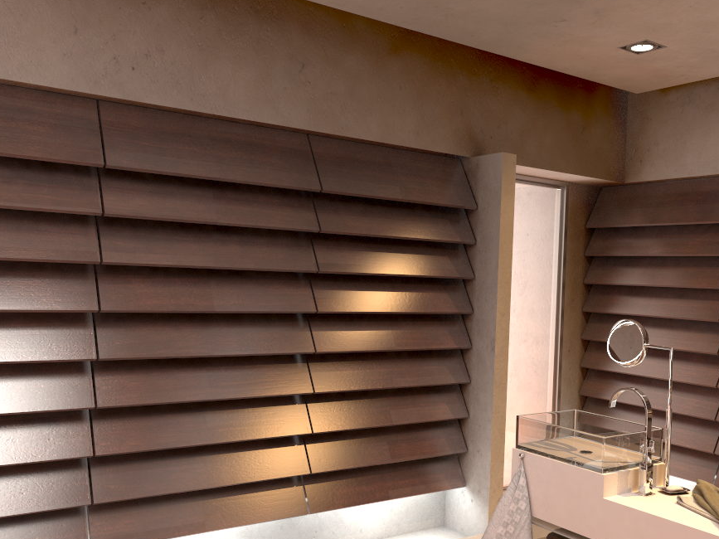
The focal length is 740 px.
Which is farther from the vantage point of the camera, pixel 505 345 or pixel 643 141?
pixel 643 141

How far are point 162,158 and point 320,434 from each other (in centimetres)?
149

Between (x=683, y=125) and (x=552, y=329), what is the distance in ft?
4.96

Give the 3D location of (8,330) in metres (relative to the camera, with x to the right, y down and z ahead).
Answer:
(-1.31, 0.23, 2.78)

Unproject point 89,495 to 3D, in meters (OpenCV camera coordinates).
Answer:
(-1.06, 0.89, 2.90)

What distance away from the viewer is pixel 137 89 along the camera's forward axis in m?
3.05

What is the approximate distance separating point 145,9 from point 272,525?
2.39m

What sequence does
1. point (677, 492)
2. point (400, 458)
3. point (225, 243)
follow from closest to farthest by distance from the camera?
1. point (677, 492)
2. point (225, 243)
3. point (400, 458)

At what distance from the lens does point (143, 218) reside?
300cm

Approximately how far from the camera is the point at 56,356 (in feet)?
9.25

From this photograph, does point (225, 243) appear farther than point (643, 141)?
No

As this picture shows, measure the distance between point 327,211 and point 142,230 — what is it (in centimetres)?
89

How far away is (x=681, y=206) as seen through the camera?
4.43 meters

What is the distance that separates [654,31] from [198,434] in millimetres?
2735

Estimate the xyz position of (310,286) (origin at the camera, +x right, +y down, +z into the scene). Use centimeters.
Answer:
(-23, 8, 351)

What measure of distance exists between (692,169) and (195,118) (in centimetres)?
296

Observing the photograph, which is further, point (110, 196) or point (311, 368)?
point (311, 368)

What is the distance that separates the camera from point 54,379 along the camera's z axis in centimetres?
287

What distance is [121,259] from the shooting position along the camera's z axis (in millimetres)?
2950

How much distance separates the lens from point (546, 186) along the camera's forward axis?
4794 millimetres

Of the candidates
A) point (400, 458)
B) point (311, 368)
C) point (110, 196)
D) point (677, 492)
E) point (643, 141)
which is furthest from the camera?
point (643, 141)

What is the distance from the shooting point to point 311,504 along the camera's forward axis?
11.4 ft

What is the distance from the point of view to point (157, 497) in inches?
123
